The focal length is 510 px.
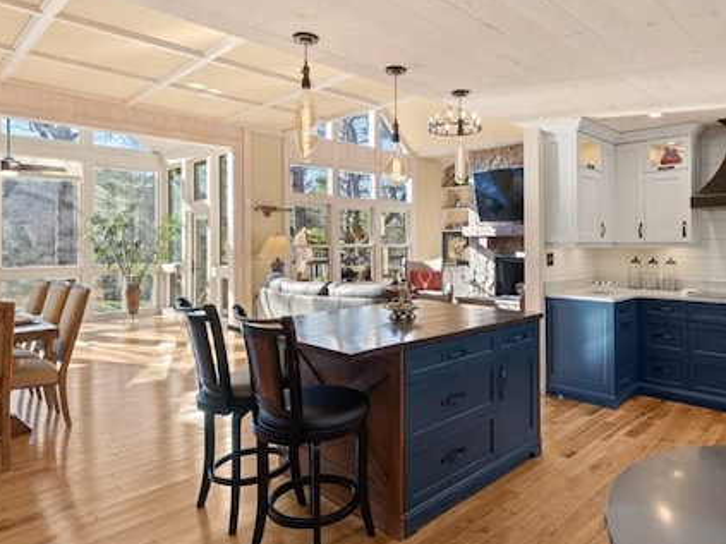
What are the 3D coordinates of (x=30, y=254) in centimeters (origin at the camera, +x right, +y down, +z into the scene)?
(-476, -27, 809)

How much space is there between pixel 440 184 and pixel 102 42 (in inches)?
255

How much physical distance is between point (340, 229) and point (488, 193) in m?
2.62

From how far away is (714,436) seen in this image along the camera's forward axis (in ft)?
11.0

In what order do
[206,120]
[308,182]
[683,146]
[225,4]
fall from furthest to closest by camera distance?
[308,182], [206,120], [683,146], [225,4]

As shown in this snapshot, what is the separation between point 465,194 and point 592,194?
5080mm

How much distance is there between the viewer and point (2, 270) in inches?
307

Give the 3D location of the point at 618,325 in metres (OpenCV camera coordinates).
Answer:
(2.14, 0.44, 4.03)

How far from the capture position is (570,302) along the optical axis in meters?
4.29

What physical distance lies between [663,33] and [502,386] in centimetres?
208

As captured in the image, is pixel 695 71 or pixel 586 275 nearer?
pixel 695 71

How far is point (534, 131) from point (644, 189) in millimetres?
1234

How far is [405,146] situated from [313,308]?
489 cm

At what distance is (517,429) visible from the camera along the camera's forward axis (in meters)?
3.07

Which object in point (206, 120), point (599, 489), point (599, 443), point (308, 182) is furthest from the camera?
point (308, 182)

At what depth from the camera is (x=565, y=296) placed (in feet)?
14.1

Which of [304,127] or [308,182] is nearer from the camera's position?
[304,127]

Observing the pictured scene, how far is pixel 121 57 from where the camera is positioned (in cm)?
492

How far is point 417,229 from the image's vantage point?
31.6ft

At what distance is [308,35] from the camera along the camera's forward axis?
2.60 meters

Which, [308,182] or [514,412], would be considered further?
[308,182]

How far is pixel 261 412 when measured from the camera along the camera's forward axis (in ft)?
7.59

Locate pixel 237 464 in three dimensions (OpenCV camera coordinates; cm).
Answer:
(-56, 88, 249)
